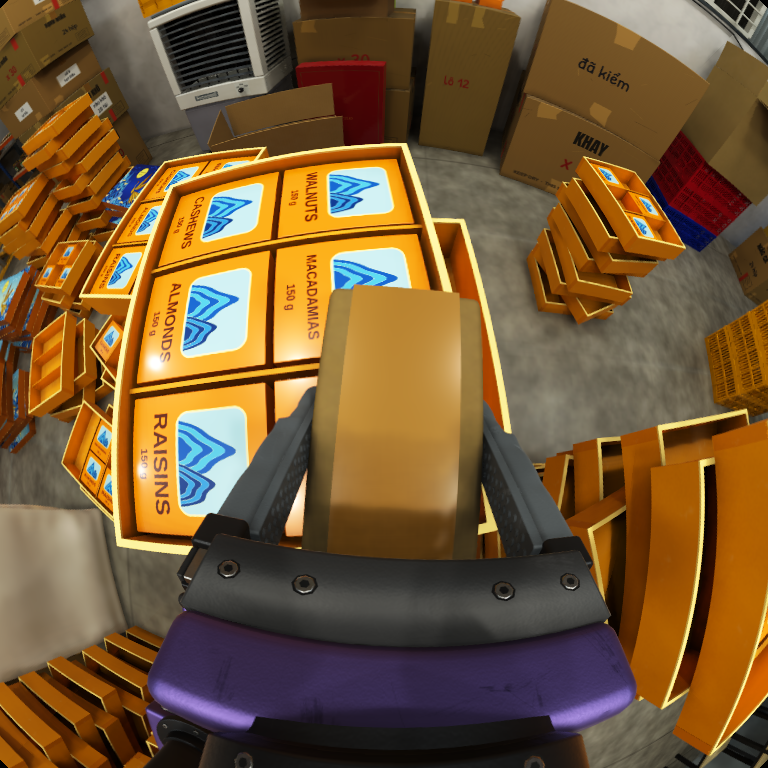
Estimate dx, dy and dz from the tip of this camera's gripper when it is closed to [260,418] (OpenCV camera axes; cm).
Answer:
(-9.5, 1.3, 5.2)

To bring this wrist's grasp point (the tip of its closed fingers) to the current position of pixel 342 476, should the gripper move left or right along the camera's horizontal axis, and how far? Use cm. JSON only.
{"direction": "left", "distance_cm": 2.2}

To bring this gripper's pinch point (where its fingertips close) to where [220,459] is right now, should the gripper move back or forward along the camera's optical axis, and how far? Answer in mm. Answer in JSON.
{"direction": "forward", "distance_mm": 42}

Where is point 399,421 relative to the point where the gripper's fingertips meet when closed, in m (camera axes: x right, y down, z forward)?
(0.000, 0.003, -0.043)

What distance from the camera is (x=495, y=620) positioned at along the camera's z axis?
43 millimetres

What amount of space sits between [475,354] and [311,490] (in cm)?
8.7

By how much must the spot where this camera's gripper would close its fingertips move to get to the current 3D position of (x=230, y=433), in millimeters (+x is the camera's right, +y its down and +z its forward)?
(-118, 24, 48)

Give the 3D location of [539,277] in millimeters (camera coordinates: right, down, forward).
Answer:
(667, -457, 1227)

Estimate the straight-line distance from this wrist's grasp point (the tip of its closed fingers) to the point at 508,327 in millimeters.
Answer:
1200

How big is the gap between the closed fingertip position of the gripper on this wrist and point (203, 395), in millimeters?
156

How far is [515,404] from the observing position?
1141 mm

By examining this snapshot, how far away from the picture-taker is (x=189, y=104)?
112.7 centimetres

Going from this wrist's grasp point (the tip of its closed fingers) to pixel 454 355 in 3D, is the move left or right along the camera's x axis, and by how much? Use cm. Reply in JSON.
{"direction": "right", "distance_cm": 2.3}

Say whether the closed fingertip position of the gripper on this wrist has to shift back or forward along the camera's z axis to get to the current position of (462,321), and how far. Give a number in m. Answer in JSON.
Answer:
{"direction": "back", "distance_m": 0.030}

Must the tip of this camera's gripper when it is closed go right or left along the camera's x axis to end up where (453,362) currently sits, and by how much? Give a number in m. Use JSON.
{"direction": "right", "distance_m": 0.022}

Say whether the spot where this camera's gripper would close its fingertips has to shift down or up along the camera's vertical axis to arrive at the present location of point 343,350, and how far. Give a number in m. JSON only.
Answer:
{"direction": "up", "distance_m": 0.026}

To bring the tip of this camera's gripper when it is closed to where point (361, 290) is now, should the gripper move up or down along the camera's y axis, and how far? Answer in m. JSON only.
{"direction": "up", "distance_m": 0.054}

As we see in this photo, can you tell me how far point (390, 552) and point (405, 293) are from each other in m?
0.11

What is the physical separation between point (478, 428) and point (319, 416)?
0.06m

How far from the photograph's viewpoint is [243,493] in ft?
0.28
